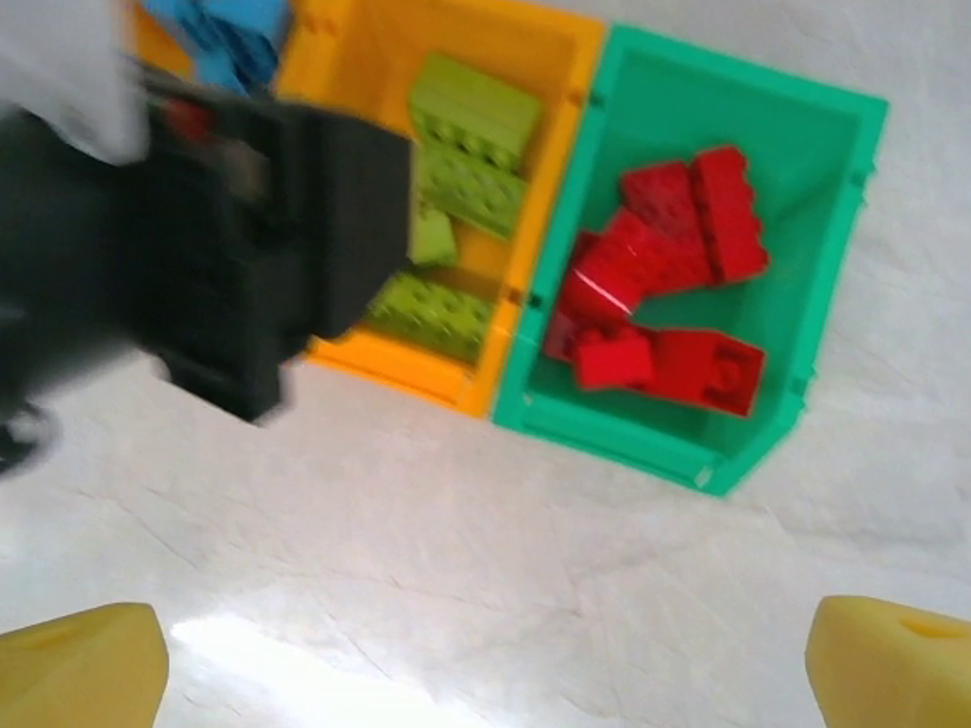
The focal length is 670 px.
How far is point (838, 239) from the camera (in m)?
0.271
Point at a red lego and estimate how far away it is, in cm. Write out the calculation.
Location: (723, 190)
Opposite edges: (713, 151), (744, 278)
Span in the image = √((744 − 713)² + (278 − 151)²) = 131 px
Real span ≈ 6.2 cm
Distance = focal length × real span / span in the image = 670 × 6.2 / 131 = 31.7 cm
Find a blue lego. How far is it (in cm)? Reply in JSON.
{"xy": [230, 21], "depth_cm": 29.3}
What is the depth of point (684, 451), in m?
0.300
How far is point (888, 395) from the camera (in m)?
0.344
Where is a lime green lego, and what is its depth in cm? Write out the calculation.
Location: (464, 109)
Opposite edges: (413, 88), (529, 138)
Span in the image = √((529 − 413)² + (138 − 88)²) = 126 px
Real span ≈ 6.3 cm
Distance = focal length × real span / span in the image = 670 × 6.3 / 126 = 33.5 cm
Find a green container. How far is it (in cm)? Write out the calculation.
Location: (670, 100)
Opposite edges: (632, 464), (752, 65)
Span in the image = √((752 − 632)² + (464 − 65)²) = 417 px
Real span ≈ 18.1 cm
Distance = focal length × real span / span in the image = 670 × 18.1 / 417 = 29.1 cm
